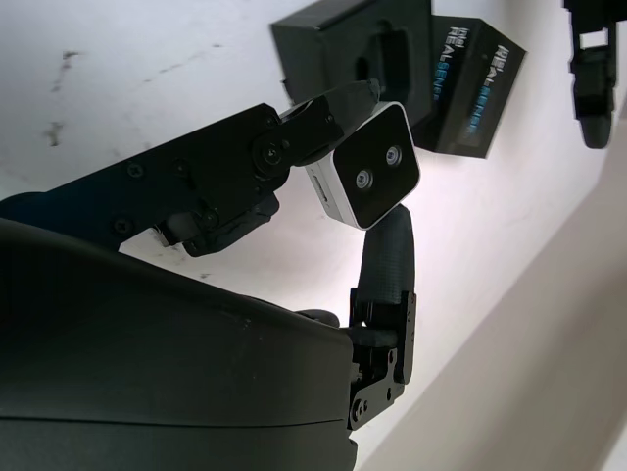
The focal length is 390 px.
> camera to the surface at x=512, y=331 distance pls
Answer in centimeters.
77.9 cm.
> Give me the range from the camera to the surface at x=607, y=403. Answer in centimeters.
68.1 cm.
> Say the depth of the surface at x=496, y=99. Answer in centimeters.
31.8 cm.
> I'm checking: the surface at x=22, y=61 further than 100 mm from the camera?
Yep.
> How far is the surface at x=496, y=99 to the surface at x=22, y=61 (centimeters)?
31.5 cm.
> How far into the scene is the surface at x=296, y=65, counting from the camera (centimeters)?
20.4 cm.
